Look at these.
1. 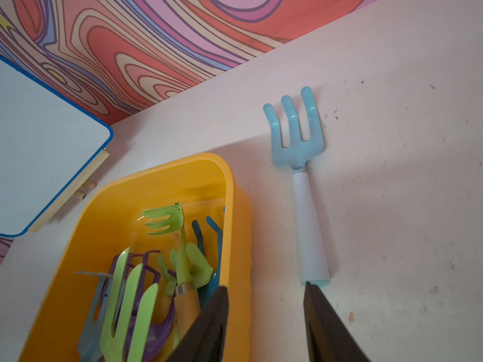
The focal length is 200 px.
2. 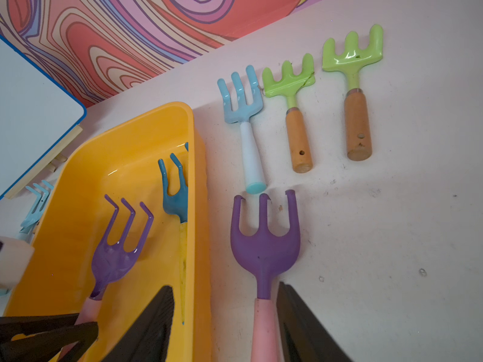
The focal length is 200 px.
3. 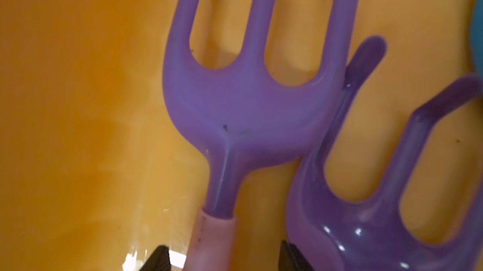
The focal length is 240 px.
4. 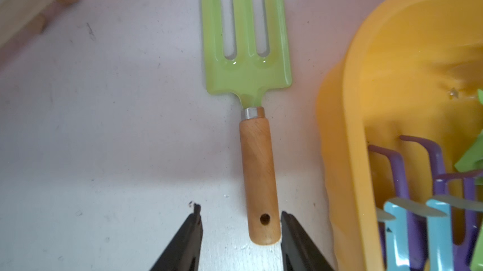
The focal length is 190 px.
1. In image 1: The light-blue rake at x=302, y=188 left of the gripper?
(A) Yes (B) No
(B)
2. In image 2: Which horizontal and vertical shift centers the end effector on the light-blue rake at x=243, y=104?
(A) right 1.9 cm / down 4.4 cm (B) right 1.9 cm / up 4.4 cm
(B)
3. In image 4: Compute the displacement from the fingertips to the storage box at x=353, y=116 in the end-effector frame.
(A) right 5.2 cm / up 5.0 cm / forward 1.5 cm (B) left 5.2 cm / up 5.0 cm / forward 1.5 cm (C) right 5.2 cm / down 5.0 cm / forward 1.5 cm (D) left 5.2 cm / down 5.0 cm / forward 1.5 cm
(A)
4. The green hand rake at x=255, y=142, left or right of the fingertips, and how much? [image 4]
Right 1.1 cm.
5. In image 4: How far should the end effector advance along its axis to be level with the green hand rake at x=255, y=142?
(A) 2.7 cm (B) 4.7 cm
(B)
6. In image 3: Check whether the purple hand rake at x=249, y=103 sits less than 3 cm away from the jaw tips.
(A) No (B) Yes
(A)
